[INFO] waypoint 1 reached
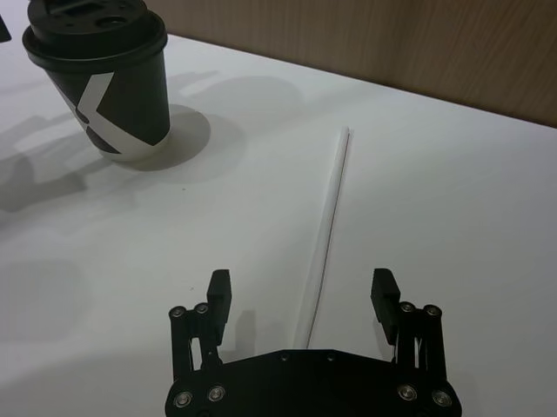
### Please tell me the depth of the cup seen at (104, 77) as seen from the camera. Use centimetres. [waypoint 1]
Roughly 21.7 centimeters from the viewpoint.

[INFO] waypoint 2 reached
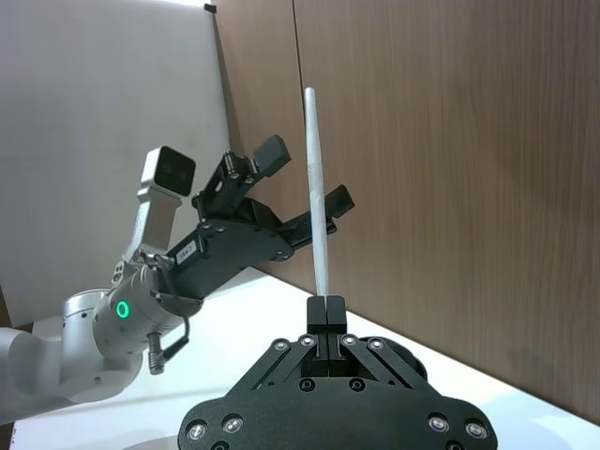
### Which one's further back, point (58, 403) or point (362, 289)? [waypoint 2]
My answer is point (362, 289).

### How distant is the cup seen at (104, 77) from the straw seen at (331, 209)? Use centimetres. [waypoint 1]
My estimate is 17.8 centimeters.

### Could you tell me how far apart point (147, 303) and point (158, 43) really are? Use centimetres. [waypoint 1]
About 17.0 centimeters, straight-line.

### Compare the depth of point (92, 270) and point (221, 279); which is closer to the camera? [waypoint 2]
I'd say point (221, 279).

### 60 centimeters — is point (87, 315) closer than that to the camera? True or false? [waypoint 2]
True.

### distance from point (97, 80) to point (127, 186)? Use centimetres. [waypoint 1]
About 8.2 centimeters.

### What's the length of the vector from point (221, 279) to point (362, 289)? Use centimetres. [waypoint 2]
That's roughly 38.7 centimeters.

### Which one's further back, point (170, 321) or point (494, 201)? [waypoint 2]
Point (494, 201).

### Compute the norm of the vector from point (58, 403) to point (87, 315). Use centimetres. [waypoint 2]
Estimated: 7.7 centimeters.

